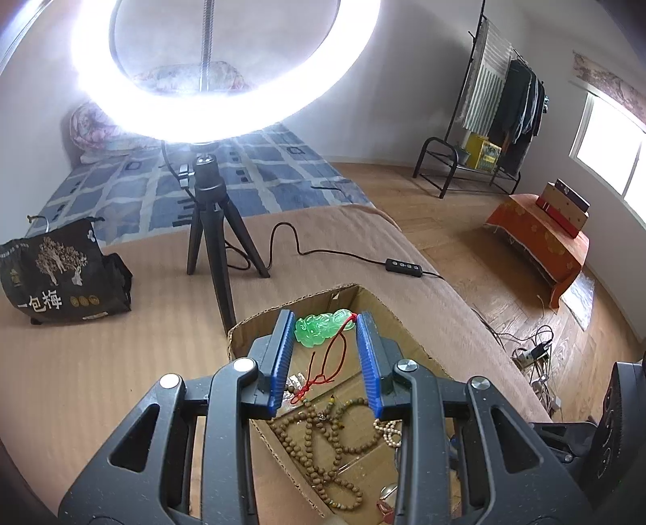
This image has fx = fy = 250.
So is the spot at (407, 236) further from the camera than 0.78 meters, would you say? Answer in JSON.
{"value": true}
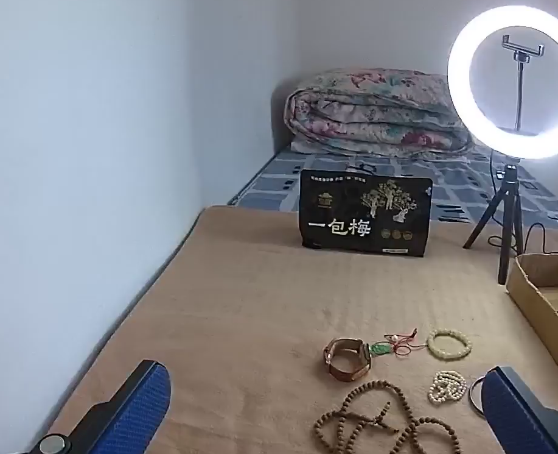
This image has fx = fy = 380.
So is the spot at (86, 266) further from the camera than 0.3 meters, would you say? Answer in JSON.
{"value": true}
